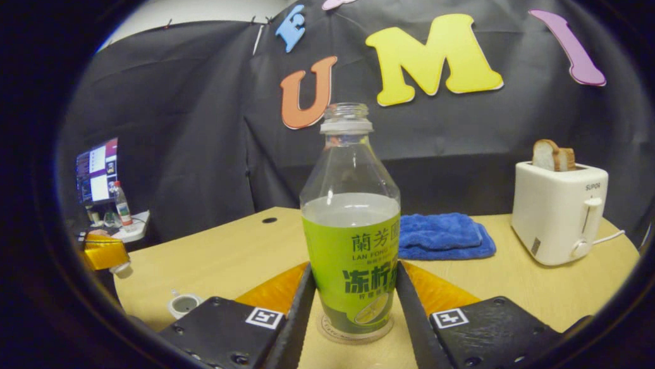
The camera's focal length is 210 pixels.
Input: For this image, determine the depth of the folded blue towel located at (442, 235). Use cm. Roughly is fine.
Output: 32cm
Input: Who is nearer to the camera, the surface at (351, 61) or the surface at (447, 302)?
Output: The surface at (447, 302)
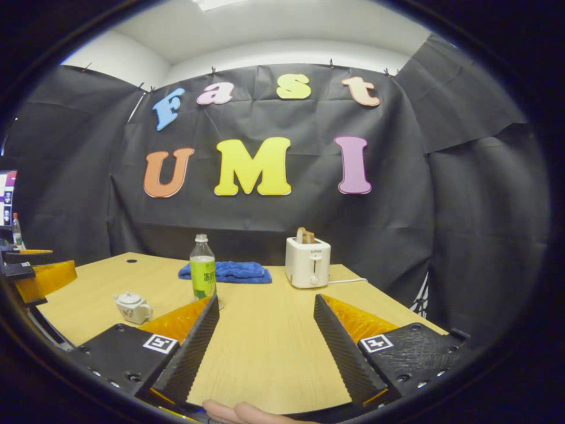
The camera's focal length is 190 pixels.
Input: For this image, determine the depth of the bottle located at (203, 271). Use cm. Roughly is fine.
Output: 40cm
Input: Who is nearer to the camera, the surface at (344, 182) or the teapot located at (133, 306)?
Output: The teapot located at (133, 306)
